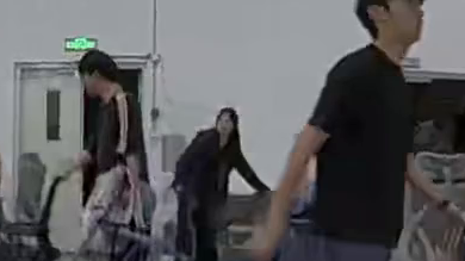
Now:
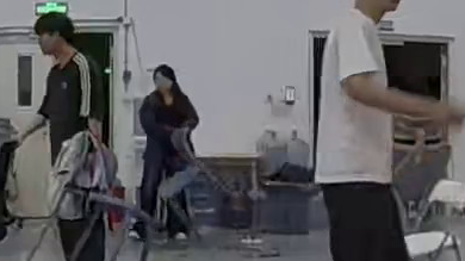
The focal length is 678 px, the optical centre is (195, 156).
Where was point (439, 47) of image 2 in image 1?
out of view
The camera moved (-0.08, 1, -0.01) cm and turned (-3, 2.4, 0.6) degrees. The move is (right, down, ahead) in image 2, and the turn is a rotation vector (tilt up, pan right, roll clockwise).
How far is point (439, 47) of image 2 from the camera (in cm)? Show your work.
Match in image 1: out of view, so can't triangulate
Depth ≈ 733.1 cm
